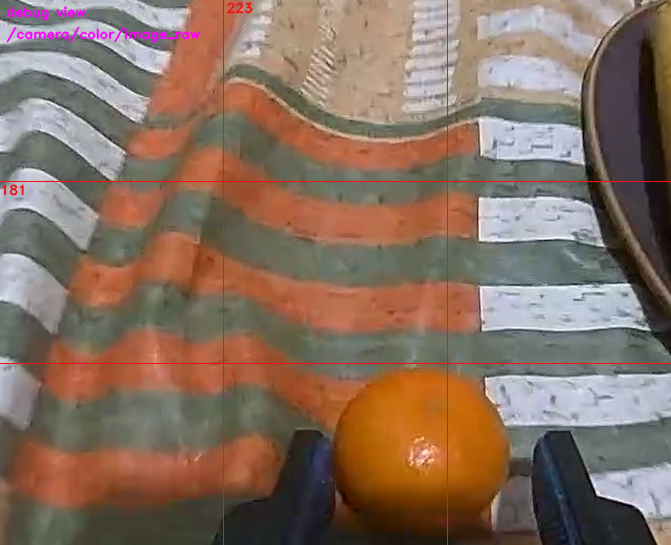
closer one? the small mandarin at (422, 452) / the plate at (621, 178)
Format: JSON {"value": "small mandarin"}
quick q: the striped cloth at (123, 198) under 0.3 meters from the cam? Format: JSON {"value": true}
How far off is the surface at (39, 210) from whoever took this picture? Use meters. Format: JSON {"value_m": 0.145}
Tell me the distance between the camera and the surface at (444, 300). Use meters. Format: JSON {"value_m": 0.155}
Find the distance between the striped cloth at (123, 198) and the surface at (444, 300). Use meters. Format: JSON {"value_m": 0.087}
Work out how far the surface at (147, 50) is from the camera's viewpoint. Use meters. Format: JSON {"value_m": 0.200}
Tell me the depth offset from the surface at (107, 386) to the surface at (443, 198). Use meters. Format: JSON {"value_m": 0.037}
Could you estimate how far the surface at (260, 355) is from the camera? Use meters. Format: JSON {"value_m": 0.136}
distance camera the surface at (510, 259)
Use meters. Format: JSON {"value_m": 0.160}
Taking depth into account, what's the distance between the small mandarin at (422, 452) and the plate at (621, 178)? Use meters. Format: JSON {"value_m": 0.095}
